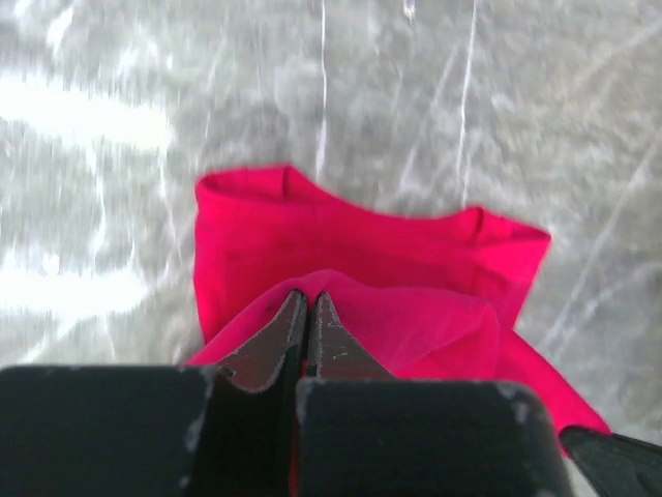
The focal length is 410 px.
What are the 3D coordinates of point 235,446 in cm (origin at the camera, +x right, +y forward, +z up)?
(-1.1, 4.8, -2.3)

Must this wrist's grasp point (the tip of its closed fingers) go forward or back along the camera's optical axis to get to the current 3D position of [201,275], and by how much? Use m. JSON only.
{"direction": "forward", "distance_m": 0.088}

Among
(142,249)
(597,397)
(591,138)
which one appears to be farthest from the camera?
(597,397)

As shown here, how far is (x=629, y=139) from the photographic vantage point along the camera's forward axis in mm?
319

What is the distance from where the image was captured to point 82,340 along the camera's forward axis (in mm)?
234

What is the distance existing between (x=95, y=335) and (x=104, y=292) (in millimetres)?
28

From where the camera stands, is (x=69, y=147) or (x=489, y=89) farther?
(x=489, y=89)

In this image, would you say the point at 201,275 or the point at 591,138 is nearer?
the point at 201,275

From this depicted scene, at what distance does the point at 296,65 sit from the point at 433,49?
90 millimetres

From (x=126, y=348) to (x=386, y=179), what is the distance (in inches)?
7.59

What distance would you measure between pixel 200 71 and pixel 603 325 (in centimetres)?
39.1

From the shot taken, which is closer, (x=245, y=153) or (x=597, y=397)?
(x=245, y=153)

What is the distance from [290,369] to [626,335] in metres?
0.422

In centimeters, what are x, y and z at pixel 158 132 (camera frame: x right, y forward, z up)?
(-9.3, 21.8, 6.5)

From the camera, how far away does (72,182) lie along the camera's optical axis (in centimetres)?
21.2

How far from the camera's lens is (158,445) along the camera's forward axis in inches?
1.19

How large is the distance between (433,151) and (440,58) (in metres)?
0.058

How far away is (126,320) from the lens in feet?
0.784

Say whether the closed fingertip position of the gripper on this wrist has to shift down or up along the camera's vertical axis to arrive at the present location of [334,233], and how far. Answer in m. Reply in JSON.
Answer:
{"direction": "up", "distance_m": 0.029}

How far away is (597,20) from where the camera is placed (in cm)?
28.2

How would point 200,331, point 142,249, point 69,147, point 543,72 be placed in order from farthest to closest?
point 543,72 → point 200,331 → point 142,249 → point 69,147

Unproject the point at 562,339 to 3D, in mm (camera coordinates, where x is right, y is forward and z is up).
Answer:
(206, 355, -78)

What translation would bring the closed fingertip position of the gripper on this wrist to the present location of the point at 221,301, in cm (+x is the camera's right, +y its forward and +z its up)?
(-5.8, 9.2, -1.2)

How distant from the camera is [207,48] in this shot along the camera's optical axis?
21.5 centimetres

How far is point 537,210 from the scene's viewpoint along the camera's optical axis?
1.017ft

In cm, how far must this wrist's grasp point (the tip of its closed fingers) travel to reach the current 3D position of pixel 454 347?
12.4

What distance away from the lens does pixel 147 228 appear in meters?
0.229
